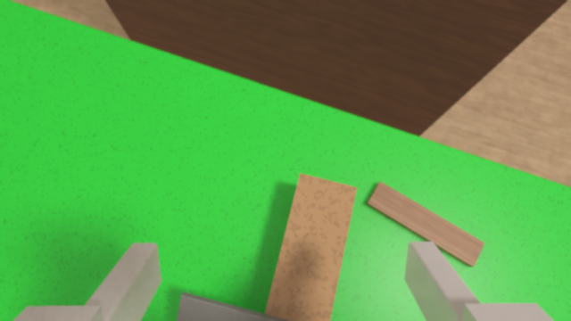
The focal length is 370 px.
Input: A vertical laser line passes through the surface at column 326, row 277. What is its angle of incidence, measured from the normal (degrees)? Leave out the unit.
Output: 0
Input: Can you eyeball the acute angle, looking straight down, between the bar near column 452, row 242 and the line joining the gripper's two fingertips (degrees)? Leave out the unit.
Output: 32
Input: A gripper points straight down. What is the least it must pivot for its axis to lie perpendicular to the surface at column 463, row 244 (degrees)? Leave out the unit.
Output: 0
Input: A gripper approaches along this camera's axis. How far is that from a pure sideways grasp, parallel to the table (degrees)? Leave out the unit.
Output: 74
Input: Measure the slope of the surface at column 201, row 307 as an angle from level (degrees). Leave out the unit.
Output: 31
